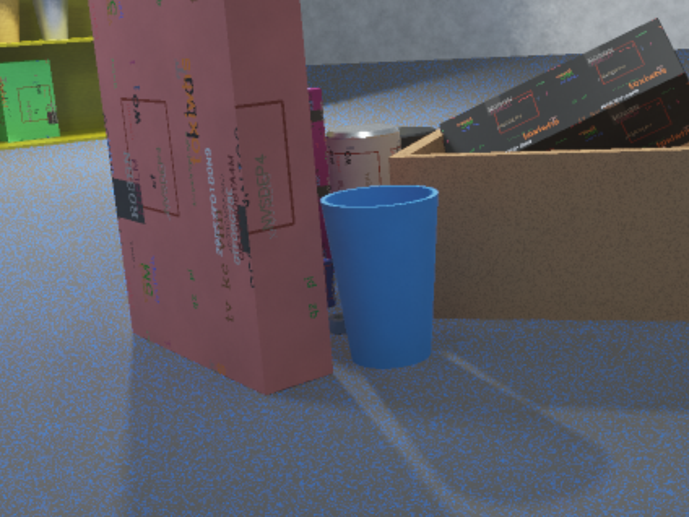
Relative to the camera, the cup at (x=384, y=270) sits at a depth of 63.8 centimeters.
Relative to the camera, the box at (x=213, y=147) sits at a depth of 62.4 centimeters.
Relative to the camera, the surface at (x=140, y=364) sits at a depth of 71.4 centimeters.
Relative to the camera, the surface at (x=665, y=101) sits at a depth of 76.3 centimeters.
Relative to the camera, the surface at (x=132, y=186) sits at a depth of 73.3 centimeters.
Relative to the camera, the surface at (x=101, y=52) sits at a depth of 73.0 centimeters.
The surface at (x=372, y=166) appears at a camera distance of 88.5 centimeters.
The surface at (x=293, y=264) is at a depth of 63.1 centimeters.
